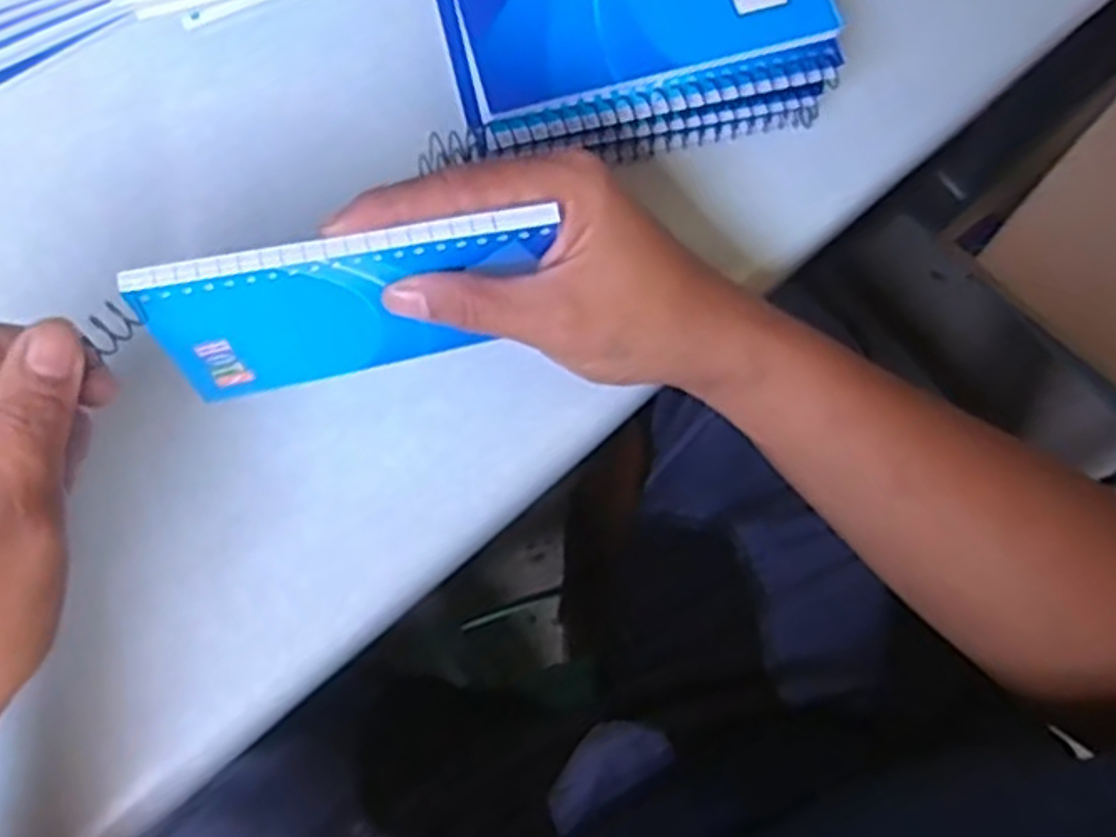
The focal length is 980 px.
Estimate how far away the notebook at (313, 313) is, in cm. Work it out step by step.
Edges: (123, 302), (560, 228)
Physical span ≈ 14.5 cm
Span in the image = √((560 − 123)² + (302 − 228)²) = 443 px
Distance = focal length × physical span ÷ span in the image = 980 × 14.5 ÷ 443 = 32.1 cm
